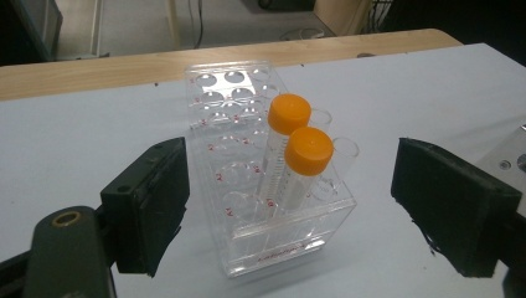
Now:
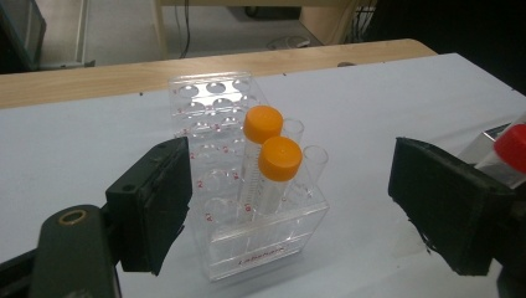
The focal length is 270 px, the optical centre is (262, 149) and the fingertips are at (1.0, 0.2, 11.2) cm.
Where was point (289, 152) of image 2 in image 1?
[320, 143]
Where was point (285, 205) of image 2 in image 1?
[309, 201]
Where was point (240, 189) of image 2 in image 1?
[260, 183]
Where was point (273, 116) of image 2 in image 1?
[301, 104]
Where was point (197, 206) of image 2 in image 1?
[215, 200]
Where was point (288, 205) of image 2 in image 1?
[312, 201]
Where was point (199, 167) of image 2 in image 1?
[216, 159]
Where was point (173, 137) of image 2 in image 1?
[188, 128]
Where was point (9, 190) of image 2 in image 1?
[26, 181]
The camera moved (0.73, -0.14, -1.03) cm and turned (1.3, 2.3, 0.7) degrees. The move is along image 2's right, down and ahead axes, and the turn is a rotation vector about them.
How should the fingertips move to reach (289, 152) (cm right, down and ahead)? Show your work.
Same point in image 1: (320, 143)
Lens distortion: small
Corrected for the turn = (320, 143) rotated by (-1.3, -2.3, -0.7) degrees = (309, 149)
Disparity in x = 309 - 289 = 20 px
Pixels from centre = 309 - 262 = 47 px
Depth = (focal length * move right - pixels from centre * move ahead) / disparity = (270 * 0.73 - 47 * (-1.03)) / 20 = (197.1 - (-48.41)) / 20 = 245.51 / 20 = 12.3 cm
Right of the camera = (x - centre x) * depth / focal length = (289 - 262) * 12.3 / 270 = 1.2 cm
Down from the camera = (y - centre y) * depth / focal length = (152 - 149) * 12.3 / 270 = 0.1 cm
From the fingertips = (right, down, depth) - fingertips = (1.2, 0.1, 12.3) - (1.0, 0.2, 11.2) = (0.2, -0.1, 1.1) cm
Between the fingers? maybe
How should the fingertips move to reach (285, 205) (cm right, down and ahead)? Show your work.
Same point in image 1: (309, 201)
Lens distortion: small
Corrected for the turn = (309, 201) rotated by (-1.3, -2.3, -0.7) degrees = (299, 207)
Disparity in x = 299 - 285 = 14 px
Pixels from centre = 299 - 262 = 37 px
Depth = (focal length * move right - pixels from centre * move ahead) / disparity = (270 * 0.73 - 37 * (-1.03)) / 14 = (197.1 - (-38.11)) / 14 = 235.21 / 14 = 16.8 cm
Right of the camera = (x - centre x) * depth / focal length = (285 - 262) * 16.8 / 270 = 1.4 cm
Down from the camera = (y - centre y) * depth / focal length = (205 - 149) * 16.8 / 270 = 3.5 cm
From the fingertips = (right, down, depth) - fingertips = (1.4, 3.5, 16.8) - (1.0, 0.2, 11.2) = (0.4, 3.3, 5.6) cm
Between the fingers? no
